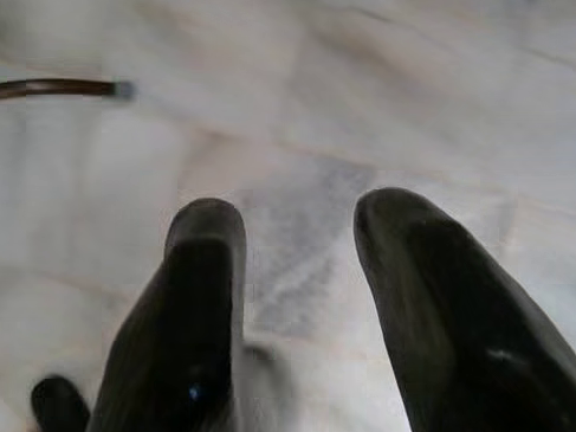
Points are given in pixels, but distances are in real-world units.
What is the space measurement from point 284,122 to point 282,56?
9.8 centimetres

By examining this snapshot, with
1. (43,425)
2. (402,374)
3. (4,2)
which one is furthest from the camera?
(4,2)

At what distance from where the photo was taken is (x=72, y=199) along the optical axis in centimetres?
66.0

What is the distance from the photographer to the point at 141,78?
708mm

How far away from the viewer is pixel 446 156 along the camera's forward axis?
634 millimetres

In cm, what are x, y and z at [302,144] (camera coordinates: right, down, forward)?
(1.8, -9.4, 64.2)

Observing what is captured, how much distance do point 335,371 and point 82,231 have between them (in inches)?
15.24

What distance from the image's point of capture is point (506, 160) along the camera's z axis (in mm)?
632

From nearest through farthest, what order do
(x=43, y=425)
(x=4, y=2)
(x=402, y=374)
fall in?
1. (x=402, y=374)
2. (x=43, y=425)
3. (x=4, y=2)

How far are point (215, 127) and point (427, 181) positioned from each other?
290 mm

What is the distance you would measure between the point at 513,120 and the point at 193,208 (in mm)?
633

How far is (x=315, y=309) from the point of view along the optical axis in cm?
61.3

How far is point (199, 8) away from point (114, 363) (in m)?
0.754

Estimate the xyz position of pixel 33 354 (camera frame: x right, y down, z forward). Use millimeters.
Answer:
(-346, 188, 625)

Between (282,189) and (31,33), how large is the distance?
52.8 cm

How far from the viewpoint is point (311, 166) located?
0.637 m

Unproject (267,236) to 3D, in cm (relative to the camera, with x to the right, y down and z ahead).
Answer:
(-2.7, 2.6, 62.7)

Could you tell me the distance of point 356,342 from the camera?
0.607 metres

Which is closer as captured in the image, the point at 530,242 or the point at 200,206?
the point at 200,206

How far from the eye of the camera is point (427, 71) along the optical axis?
0.647 meters

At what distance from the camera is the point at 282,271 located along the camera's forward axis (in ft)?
2.038

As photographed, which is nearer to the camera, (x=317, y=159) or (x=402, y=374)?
(x=402, y=374)

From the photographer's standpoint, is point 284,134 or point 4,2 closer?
point 284,134
